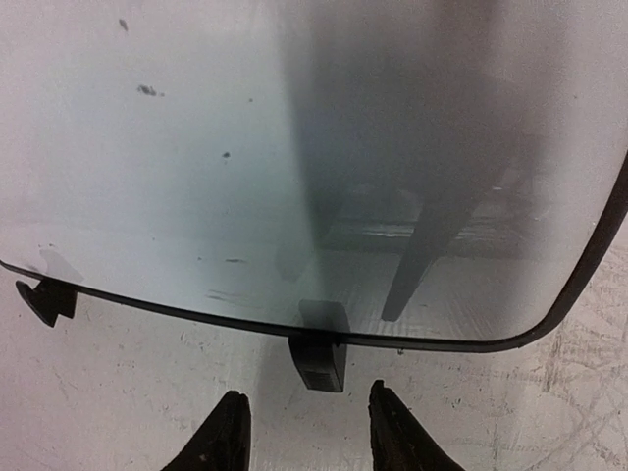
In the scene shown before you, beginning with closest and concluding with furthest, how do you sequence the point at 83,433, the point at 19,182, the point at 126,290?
the point at 19,182 → the point at 126,290 → the point at 83,433

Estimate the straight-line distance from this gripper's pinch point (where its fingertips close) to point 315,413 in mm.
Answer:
35

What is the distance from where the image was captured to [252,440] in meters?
0.125

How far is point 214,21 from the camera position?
0.043 m

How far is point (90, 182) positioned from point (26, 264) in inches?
4.81

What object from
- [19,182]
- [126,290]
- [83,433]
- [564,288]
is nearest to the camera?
[564,288]

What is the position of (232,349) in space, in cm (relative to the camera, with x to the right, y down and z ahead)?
(-3.2, 4.8, 13.7)

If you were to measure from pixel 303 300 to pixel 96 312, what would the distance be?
0.137 m

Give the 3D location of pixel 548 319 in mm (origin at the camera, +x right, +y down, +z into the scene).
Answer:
(65, 22, 73)

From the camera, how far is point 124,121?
6.0cm

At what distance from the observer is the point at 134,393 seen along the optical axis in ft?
0.470

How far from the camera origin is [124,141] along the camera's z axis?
6.4 cm

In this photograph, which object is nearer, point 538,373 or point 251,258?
point 251,258

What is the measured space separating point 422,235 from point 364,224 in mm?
12

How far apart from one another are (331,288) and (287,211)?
0.026m

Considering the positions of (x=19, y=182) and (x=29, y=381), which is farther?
(x=29, y=381)

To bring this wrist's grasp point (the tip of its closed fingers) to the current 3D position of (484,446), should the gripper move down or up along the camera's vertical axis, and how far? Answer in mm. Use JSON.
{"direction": "down", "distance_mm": 31}

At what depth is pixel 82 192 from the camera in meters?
0.079

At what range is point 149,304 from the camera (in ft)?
0.399

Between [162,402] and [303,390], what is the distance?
7.1 centimetres

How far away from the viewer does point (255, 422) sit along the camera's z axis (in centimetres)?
12.7

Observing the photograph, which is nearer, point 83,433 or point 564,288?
point 564,288

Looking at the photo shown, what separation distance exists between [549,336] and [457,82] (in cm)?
11.6

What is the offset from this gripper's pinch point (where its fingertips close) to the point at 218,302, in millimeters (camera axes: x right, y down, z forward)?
(-30, -31, 9)

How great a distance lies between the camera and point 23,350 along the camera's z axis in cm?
17.2

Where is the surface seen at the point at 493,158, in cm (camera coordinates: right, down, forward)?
(3.1, -1.3, 4.9)

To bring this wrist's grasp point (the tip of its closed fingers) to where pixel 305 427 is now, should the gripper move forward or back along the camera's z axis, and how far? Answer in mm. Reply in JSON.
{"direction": "forward", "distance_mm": 28}
